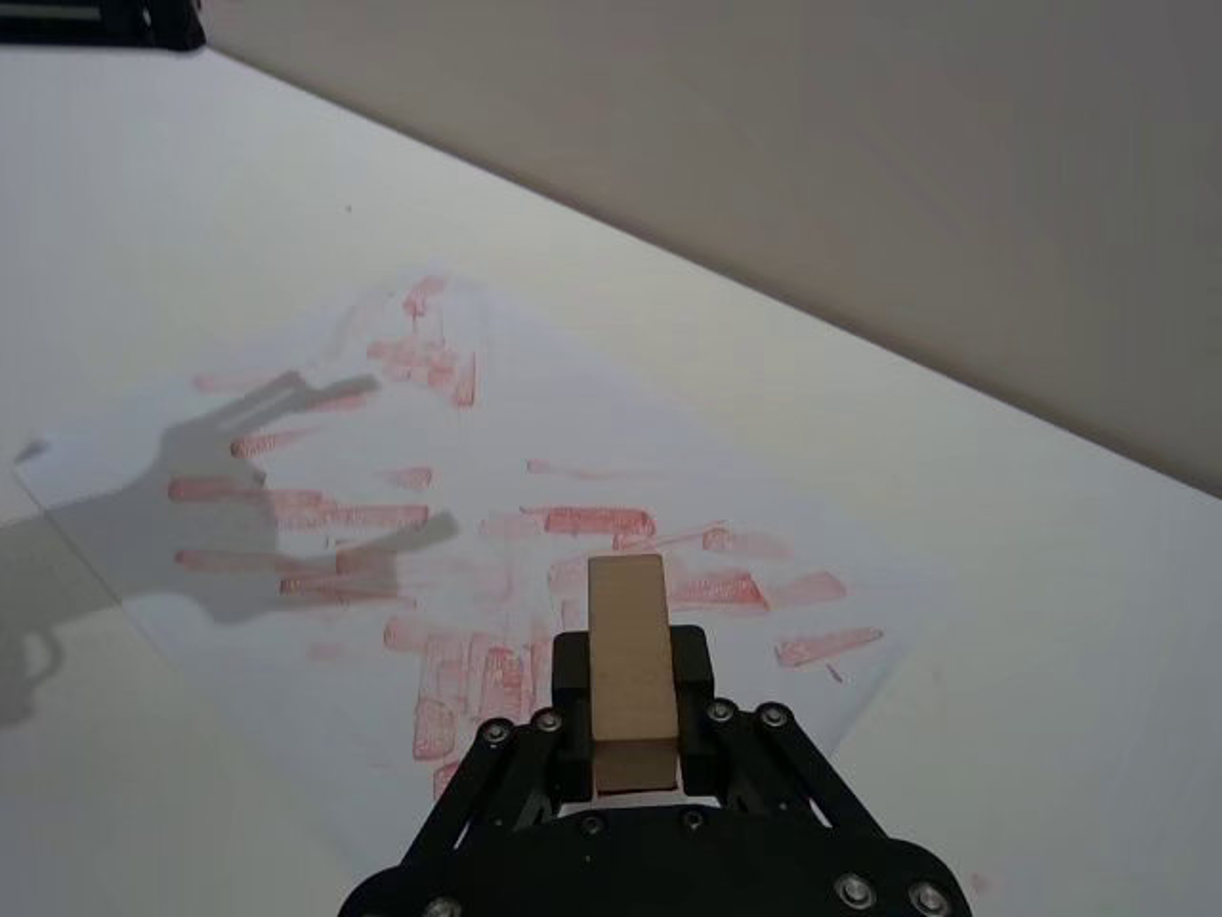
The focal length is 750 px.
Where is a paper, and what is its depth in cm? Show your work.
Location: (354, 539)
Opposite edges: (264, 747), (656, 398)
Size in the image = sqrt((656 - 264)^2 + (747 - 398)^2) = 525 px
Actual size ≈ 20.7 cm
Distance from the camera = focal length * actual size / size in the image = 750 * 20.7 / 525 = 29.6 cm
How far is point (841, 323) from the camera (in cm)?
41.5
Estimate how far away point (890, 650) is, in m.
0.28
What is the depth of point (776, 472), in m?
0.32
